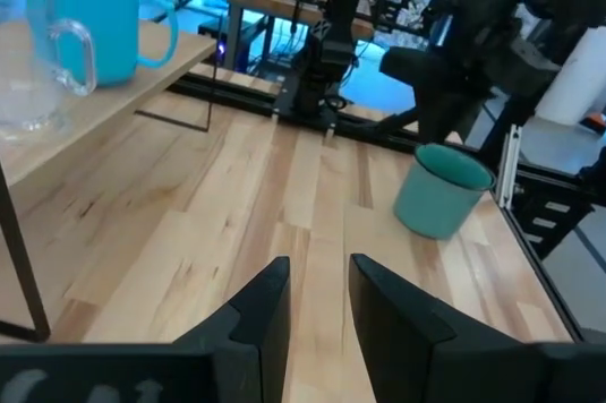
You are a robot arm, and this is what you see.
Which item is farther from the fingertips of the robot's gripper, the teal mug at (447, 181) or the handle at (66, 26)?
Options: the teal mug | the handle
the teal mug
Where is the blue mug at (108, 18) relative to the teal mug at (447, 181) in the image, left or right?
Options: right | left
left
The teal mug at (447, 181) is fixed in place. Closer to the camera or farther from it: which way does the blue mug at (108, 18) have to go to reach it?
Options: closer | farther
farther
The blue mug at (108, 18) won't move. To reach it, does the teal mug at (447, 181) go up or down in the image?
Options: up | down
up
